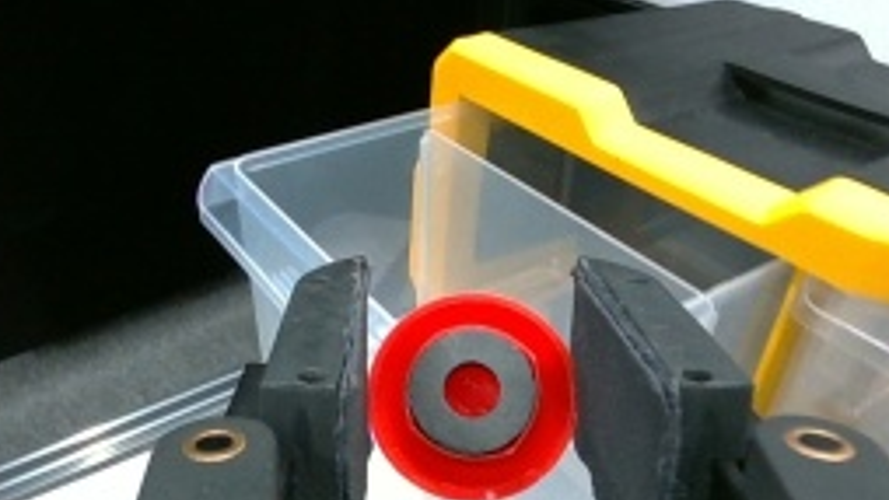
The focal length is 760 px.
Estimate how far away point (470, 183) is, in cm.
24.0
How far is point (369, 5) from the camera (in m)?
1.470
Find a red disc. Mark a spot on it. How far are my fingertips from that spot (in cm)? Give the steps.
Where the fingertips would meet: at (468, 320), depth ~ 11.2 cm
Red disc: at (453, 477), depth ~ 8.5 cm
Forward = object depth - fingertip depth = 8.5 - 11.2 = -2.7 cm
Right of the fingertips ~ -0.4 cm
Down from the fingertips ~ 1.6 cm
Total distance = sqrt(forward**2 + right**2 + down**2) = sqrt((-2.7)**2 + (-0.4)**2 + 1.6**2) = 3.2 cm
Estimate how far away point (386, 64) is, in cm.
156.8
